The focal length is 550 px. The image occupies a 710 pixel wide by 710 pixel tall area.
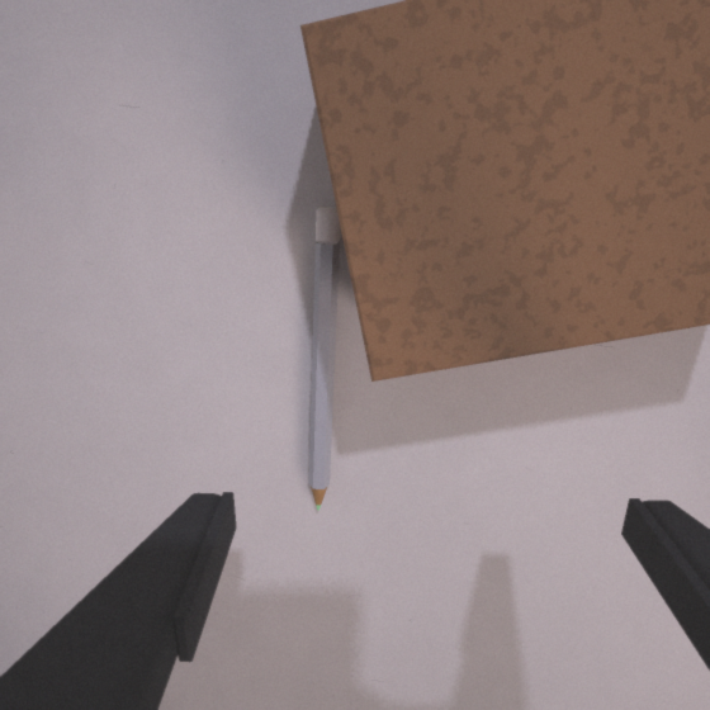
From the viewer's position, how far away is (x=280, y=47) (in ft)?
0.51

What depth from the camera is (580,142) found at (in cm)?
11.2

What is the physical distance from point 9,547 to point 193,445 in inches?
3.54

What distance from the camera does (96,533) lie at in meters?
0.21

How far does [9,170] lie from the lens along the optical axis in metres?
0.17

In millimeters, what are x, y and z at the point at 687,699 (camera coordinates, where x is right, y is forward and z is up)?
(137, 228, -142)

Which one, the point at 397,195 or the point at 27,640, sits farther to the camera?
the point at 27,640

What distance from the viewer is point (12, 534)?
0.21m

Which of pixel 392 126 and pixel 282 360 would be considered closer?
pixel 392 126

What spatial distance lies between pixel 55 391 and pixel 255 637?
126 millimetres

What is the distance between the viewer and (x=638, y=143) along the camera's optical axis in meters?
0.11

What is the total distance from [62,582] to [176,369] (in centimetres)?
10.7

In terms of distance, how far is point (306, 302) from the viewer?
0.18 meters

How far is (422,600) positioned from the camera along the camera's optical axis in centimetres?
21.7

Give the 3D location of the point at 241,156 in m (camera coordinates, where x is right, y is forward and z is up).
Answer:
(-0.034, 0.166, 0.060)

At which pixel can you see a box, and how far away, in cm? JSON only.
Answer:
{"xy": [517, 173], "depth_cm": 11.4}

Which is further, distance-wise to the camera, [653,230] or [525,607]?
[525,607]

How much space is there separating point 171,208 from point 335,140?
3.10 inches
